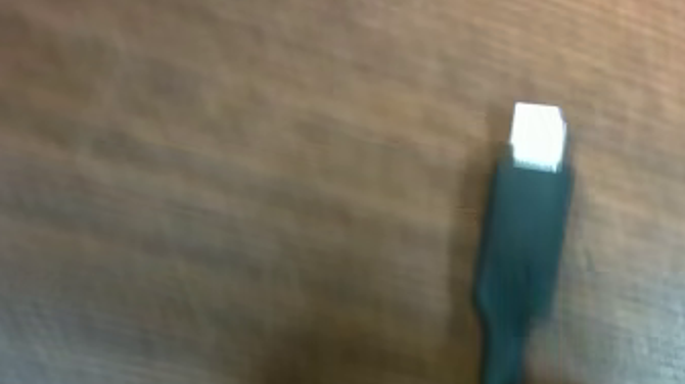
(1) Roughly how far is point (x=514, y=195) from point (x=667, y=9) in the actual scene in cm? Roughly is fine.
Solution: Approximately 4 cm
(2) is point (x=99, y=92) further away than 20 cm from cam
(Y/N)
Solution: N
(3) distance camera point (x=360, y=252)
Answer in cm. Roughly is fine.
Solution: Approximately 10 cm
(4) What is the distance between the camera and point (x=514, y=195) in cm? Roughly is fine.
Solution: Approximately 10 cm
(5) How far is point (x=21, y=99) from point (x=99, y=92) in cm? Roughly is fine.
Solution: Approximately 1 cm
(6) How far from the camera would you say point (x=56, y=303) is in cm? Roughly is fine.
Solution: Approximately 10 cm
